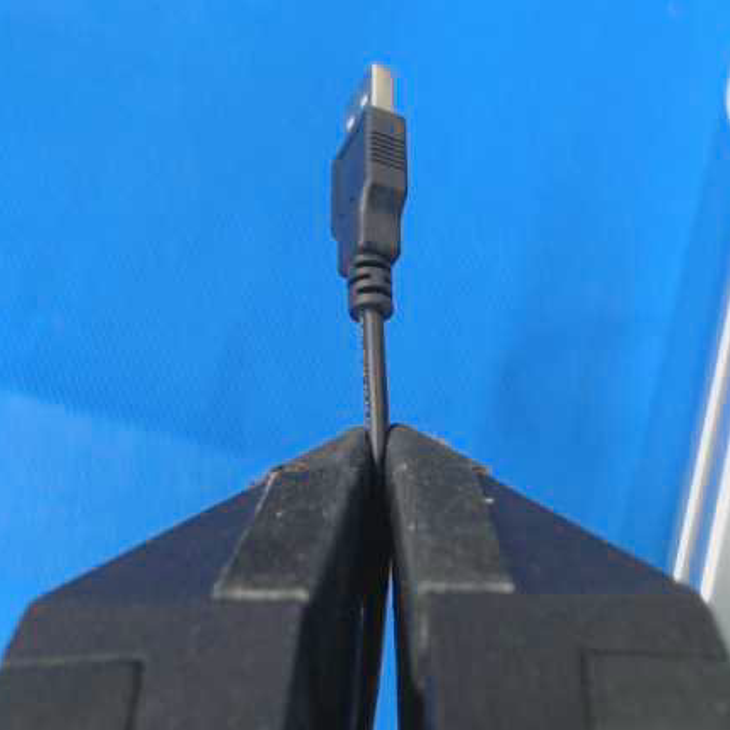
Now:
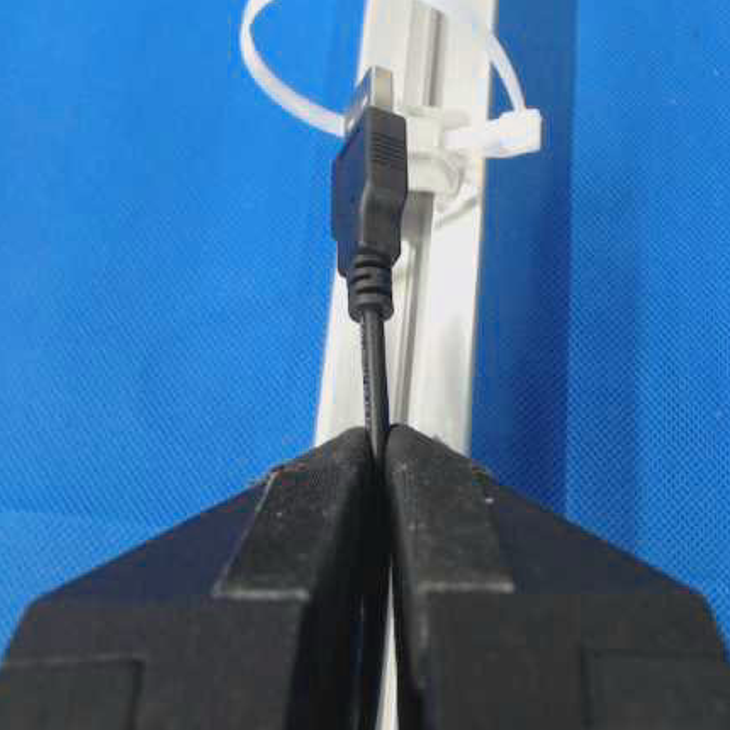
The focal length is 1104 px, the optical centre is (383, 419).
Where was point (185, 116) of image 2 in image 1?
[569, 91]
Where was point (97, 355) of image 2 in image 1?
[458, 334]
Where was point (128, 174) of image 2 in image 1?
[504, 144]
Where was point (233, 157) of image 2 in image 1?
[616, 144]
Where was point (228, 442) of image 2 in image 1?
[586, 450]
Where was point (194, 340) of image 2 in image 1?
[559, 335]
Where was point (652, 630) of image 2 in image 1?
on the gripper
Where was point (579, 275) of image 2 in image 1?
out of view
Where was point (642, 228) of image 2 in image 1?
out of view
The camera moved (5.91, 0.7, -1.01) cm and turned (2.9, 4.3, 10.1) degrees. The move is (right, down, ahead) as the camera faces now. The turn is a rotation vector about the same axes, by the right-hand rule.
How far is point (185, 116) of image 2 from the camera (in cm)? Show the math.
Match in image 1: (569, 91)
Lens distortion: small
Corrected for the turn = (569, 91) rotated by (-2.9, -4.3, -10.1) degrees = (429, 133)
Parallax in x = 429 − 185 = 244 px
Pixels from centre = 429 − 383 = 46 px
Depth = (focal length × move right − pixels from centre × move ahead) ÷ parallax = (1104 × 5.91 − 46 × (-1.01)) ÷ 244 = (6524.64 − (-46.46)) ÷ 244 = 6571.1 ÷ 244 = 26.9 cm
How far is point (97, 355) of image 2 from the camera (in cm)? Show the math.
Match in image 1: (458, 334)
Lens distortion: small
Corrected for the turn = (458, 334) rotated by (-2.9, -4.3, -10.1) degrees = (364, 385)
Parallax in x = 364 − 97 = 267 px
Pixels from centre = 364 − 383 = -19 px
Depth = (focal length × move right − pixels from centre × move ahead) ÷ parallax = (1104 × 5.91 − (-19) × (-1.01)) ÷ 267 = (6524.64 − 19.19) ÷ 267 = 6505.45 ÷ 267 = 24.4 cm
